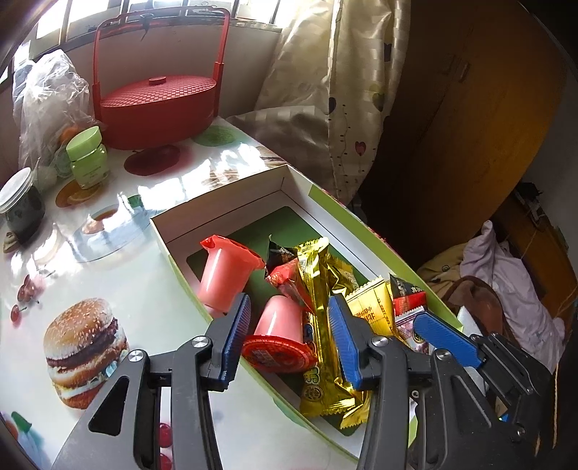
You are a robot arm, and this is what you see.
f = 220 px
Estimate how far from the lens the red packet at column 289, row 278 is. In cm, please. 14 centimetres
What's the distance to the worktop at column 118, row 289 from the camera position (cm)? 14 centimetres
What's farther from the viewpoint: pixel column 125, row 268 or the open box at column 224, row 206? the open box at column 224, row 206
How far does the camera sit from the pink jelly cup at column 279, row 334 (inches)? 5 inches
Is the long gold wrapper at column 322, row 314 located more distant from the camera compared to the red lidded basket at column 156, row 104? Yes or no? no
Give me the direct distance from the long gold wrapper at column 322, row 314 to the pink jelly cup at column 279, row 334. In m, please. 0.04 metres
